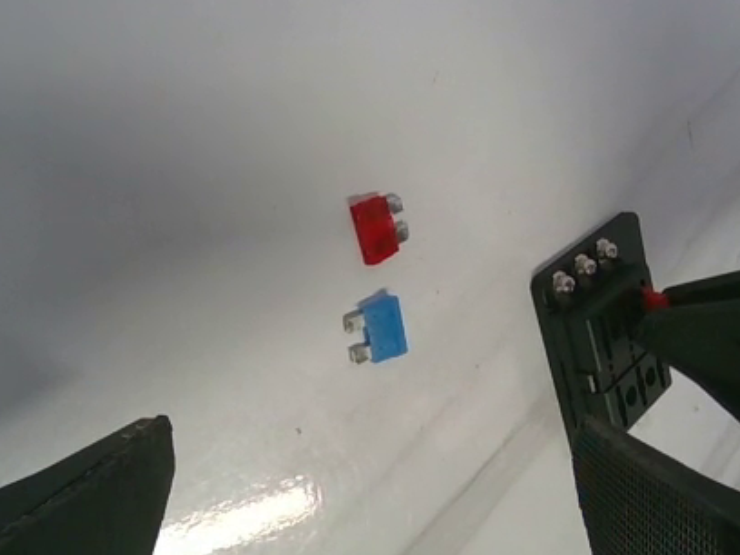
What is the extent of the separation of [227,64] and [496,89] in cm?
10.2

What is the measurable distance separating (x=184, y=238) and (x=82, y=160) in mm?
30

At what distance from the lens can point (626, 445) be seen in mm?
118

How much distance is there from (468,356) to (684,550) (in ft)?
0.53

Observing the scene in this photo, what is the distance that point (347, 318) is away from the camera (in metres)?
0.21

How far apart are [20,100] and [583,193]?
0.670 ft

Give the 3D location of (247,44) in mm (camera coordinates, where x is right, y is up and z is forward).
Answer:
(-32, 60, 189)

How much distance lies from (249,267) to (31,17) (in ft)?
0.25

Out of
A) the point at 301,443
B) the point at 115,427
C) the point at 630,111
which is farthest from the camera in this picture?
the point at 630,111

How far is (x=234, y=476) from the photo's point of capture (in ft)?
0.63

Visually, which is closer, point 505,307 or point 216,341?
point 216,341

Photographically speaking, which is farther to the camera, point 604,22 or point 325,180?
point 604,22

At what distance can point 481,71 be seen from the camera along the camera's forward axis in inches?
9.62

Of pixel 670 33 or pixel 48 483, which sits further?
pixel 670 33

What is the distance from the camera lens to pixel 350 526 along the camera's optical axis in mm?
217

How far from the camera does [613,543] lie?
11.9 centimetres

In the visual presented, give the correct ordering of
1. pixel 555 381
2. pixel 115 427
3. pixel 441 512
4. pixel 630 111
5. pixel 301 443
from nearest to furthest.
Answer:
pixel 115 427
pixel 301 443
pixel 441 512
pixel 555 381
pixel 630 111

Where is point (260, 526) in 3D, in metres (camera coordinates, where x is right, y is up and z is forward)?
(-0.031, -0.071, 0.197)

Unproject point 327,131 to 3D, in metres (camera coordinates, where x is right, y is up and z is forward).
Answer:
(-0.012, 0.041, 0.206)

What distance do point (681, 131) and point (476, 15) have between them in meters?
0.14

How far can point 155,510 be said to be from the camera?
0.14 meters

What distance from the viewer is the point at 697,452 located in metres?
0.36

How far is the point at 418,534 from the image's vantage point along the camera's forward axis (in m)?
0.24
